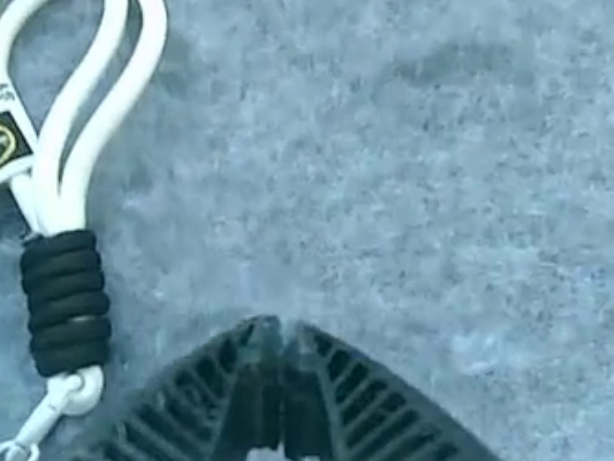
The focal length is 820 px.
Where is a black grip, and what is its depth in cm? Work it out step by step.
Position in the image: (64, 295)
Edge pixels: (58, 234), (75, 372)
Apparent size = sqrt((75 - 58)^2 + (372 - 234)^2) = 139 px
Real size: about 3.0 cm
Depth = focal length * real size / apparent size = 820 * 3.0 / 139 = 17.7 cm
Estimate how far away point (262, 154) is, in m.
0.202
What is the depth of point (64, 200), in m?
0.190
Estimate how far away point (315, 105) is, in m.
0.206
